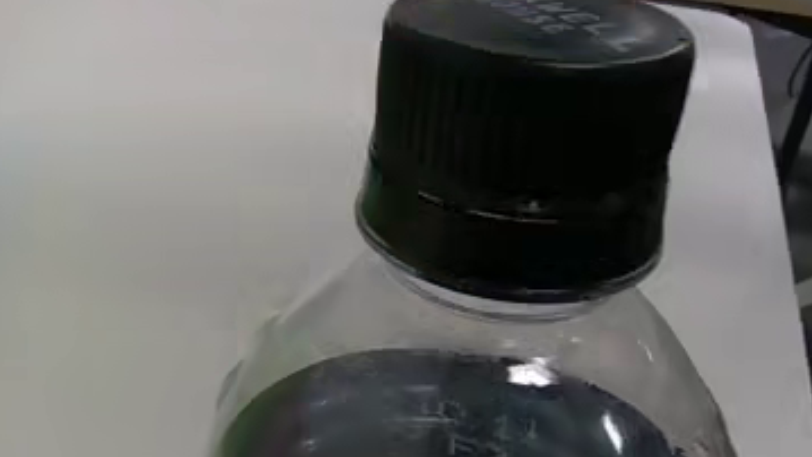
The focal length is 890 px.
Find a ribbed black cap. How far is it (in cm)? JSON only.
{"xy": [494, 136], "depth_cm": 7.6}
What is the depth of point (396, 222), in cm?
8.7
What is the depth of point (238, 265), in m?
0.39
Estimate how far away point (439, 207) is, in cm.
8.2
